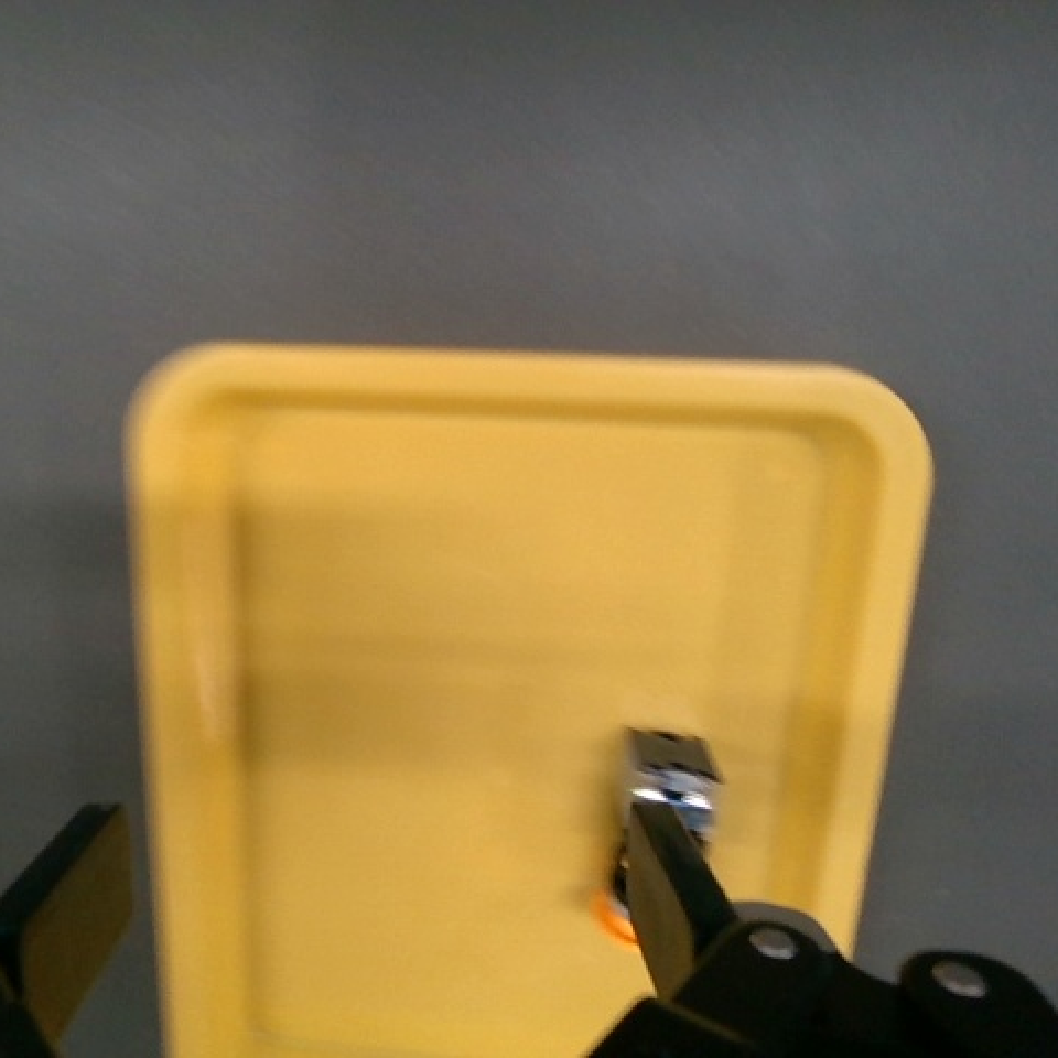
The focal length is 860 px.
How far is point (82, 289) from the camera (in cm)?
32.1
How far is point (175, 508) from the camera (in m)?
0.302
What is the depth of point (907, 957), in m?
0.344
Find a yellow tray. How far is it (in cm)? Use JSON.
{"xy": [424, 571], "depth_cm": 32.8}
